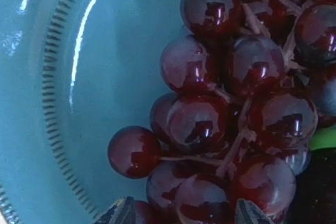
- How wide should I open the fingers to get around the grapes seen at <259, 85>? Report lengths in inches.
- Best guess: 0.7 inches.
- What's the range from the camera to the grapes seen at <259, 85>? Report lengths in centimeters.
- Around 15.2 centimeters.
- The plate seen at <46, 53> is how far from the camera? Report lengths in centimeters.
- Maybe 17.6 centimeters.
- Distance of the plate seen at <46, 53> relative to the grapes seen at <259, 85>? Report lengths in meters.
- Roughly 0.083 meters in a straight line.
